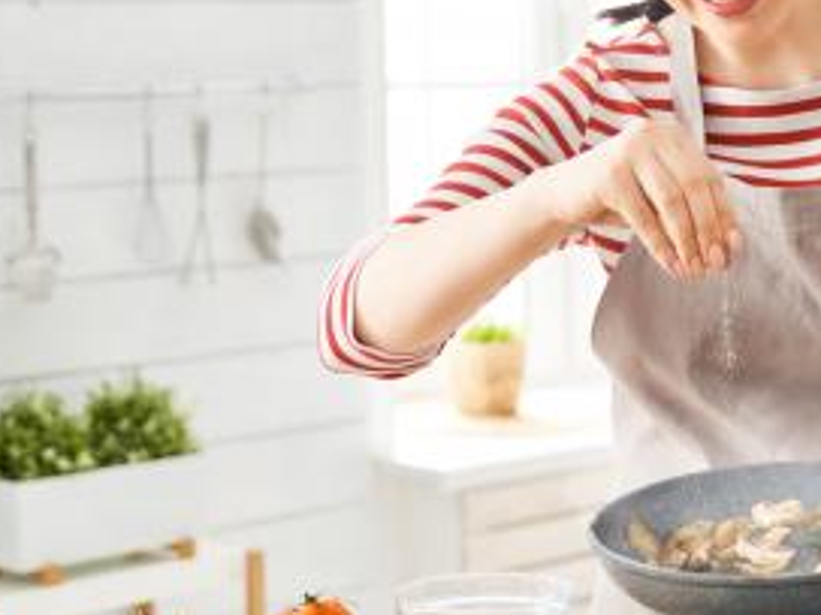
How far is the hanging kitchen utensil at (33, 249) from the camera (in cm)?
377.6
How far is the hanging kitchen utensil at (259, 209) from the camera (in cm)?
415.6
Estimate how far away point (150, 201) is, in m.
3.992
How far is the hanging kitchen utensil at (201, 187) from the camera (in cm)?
407.0
